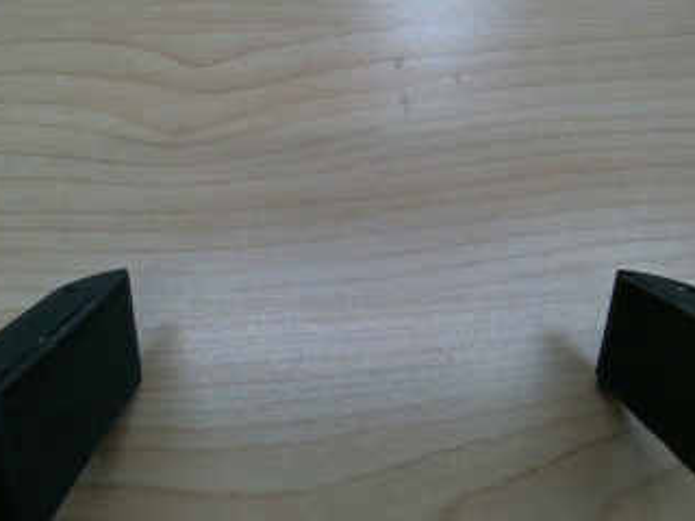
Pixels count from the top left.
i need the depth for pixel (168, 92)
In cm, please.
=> ~13.1 cm
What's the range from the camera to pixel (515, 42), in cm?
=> ~14.6 cm
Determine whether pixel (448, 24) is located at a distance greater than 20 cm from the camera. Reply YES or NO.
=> NO
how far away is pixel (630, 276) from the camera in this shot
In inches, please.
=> ~3.2 in
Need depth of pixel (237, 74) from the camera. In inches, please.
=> ~5.3 in
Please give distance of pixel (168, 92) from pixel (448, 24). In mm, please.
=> ~88 mm
